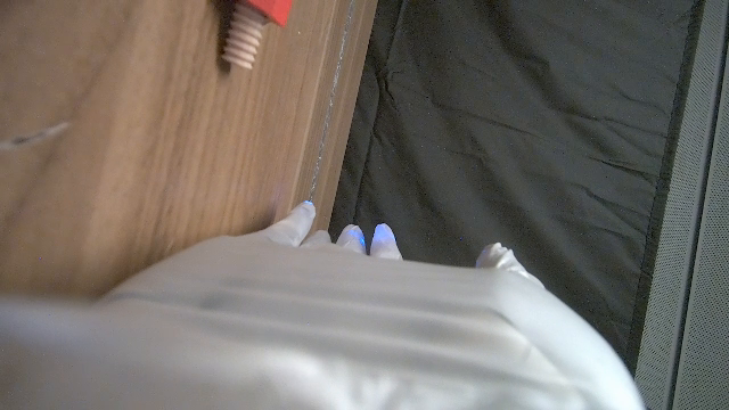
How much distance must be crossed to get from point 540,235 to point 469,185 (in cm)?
20.7

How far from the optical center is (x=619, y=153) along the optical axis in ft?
2.086

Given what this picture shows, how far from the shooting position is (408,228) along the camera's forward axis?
1.944ft

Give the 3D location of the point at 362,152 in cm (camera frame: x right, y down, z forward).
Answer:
(-1.4, -13.3, 59.1)

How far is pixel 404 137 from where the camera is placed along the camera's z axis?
1.966 feet

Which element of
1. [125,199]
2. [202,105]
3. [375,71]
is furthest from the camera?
[375,71]

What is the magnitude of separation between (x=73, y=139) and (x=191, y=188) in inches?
1.73

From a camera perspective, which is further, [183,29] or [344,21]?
[344,21]

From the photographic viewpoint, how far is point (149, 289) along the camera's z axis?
0.063m

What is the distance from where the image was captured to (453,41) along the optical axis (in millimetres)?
615

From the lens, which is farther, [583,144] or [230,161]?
[583,144]

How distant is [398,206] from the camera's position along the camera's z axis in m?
0.593

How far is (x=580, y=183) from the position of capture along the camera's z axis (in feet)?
2.054

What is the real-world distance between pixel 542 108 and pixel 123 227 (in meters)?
0.784

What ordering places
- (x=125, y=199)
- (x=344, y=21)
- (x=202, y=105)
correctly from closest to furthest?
(x=125, y=199)
(x=202, y=105)
(x=344, y=21)

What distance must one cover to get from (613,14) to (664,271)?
613 millimetres

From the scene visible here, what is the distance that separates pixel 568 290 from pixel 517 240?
0.170 m

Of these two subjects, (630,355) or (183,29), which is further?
(630,355)

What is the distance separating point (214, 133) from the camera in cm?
11.1

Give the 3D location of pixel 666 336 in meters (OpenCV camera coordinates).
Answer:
(0.733, 0.279, 0.623)

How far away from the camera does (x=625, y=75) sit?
0.643 meters

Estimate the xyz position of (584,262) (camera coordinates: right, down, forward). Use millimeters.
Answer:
(529, 111, 620)

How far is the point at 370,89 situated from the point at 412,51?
5.29 inches
